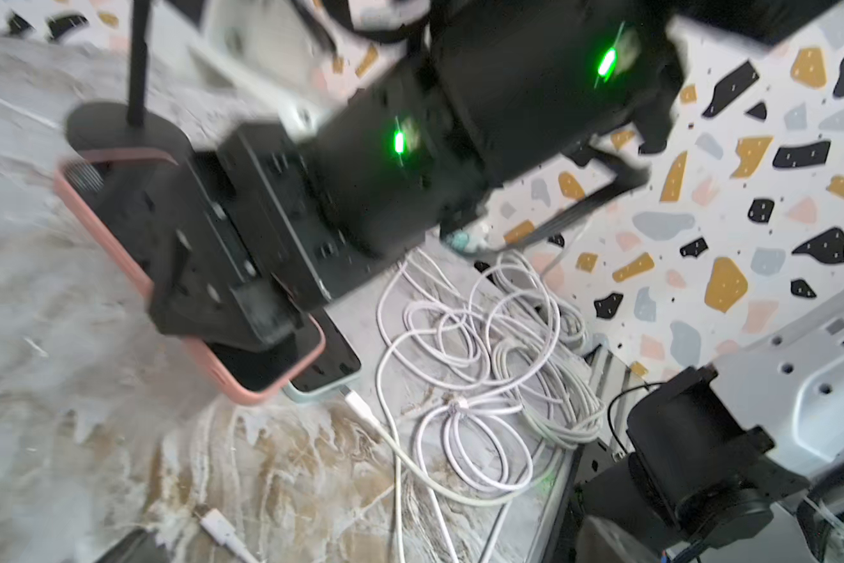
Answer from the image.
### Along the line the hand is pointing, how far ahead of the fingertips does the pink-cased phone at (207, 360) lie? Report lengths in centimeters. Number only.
10.1

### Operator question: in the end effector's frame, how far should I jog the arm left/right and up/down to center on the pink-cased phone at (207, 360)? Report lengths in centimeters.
left: 7.5 and down: 2.2

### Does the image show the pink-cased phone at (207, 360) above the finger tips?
yes

